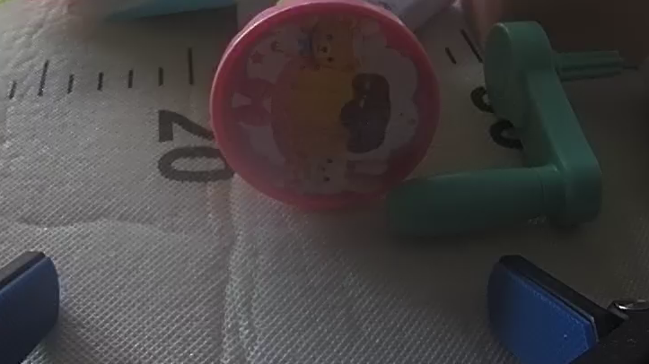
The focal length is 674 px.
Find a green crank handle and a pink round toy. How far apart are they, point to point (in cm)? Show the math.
Green crank handle: pixel (569, 156), depth ~ 16.1 cm
Pink round toy: pixel (326, 110), depth ~ 15.9 cm
Offset across the image ~ 6.4 cm
Depth offset = 16.1 - 15.9 = 0.2 cm
Distance = sqrt(offset across the image**2 + depth offset**2) = sqrt(6.4**2 + 0.2**2) = 6.4 cm
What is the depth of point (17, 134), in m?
0.194
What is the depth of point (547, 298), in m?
0.108
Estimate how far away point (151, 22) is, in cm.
24.3
